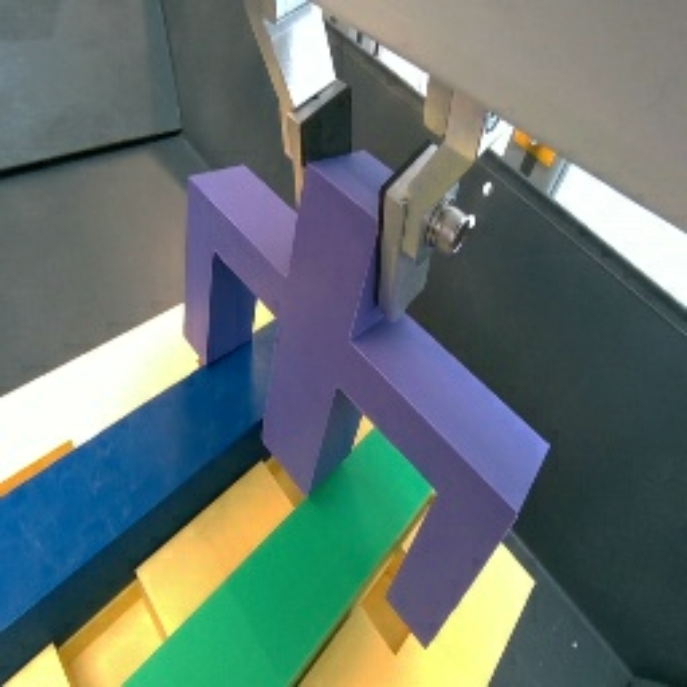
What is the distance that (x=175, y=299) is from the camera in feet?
1.113

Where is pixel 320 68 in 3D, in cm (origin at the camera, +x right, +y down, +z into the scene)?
(-0.5, -6.4, 12.9)

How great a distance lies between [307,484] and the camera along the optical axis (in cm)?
17.9

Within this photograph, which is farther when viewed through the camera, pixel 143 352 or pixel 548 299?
pixel 548 299

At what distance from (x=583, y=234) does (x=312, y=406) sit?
0.627 feet

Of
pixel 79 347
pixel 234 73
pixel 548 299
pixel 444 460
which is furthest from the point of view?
pixel 234 73

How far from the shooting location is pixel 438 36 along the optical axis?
0.075m

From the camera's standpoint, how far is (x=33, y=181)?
1.221 feet

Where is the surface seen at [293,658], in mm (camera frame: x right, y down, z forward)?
(-15, 86, 152)

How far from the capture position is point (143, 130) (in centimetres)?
43.5

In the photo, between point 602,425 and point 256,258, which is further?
point 602,425

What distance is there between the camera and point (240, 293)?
0.206 metres

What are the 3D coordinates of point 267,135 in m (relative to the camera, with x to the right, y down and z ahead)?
(-0.063, -0.143, 0.384)

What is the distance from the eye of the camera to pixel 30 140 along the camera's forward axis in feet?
1.226

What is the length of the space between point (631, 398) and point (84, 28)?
51.4cm

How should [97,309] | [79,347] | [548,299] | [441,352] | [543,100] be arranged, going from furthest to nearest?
[97,309]
[79,347]
[548,299]
[441,352]
[543,100]

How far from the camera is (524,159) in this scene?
30.1 centimetres

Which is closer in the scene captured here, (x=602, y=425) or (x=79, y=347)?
(x=602, y=425)

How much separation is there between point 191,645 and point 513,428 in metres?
0.124

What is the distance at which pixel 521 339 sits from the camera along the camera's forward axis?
0.911ft

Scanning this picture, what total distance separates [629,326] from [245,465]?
0.223 meters

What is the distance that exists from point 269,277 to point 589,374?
0.207 meters

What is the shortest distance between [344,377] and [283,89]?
0.071m
